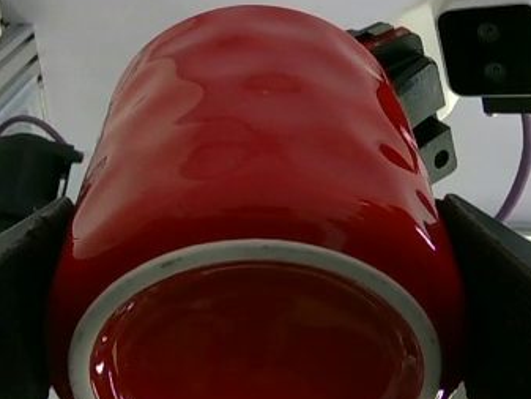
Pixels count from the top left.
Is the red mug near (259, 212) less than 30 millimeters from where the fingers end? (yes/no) no
